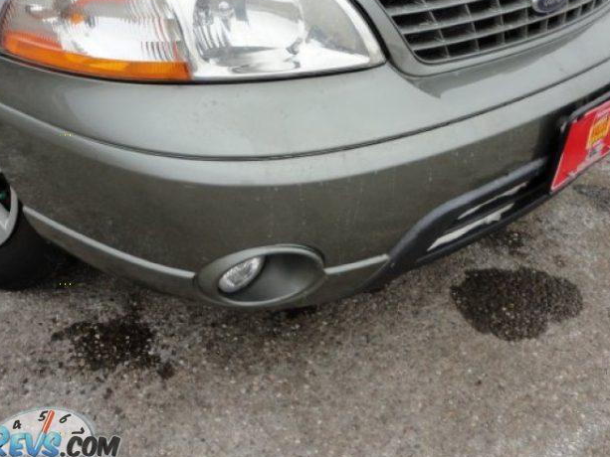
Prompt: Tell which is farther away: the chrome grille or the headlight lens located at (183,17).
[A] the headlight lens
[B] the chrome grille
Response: B

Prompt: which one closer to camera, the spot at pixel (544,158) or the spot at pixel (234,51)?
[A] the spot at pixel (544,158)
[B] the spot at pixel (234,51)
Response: B

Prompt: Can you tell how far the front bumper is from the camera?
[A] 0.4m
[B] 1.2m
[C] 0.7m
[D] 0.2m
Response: B

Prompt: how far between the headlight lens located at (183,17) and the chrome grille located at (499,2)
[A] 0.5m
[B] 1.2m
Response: A

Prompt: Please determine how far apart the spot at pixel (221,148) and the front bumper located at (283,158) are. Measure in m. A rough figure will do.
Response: 0.1m.

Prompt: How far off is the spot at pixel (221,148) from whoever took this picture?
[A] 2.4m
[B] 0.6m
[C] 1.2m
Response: C

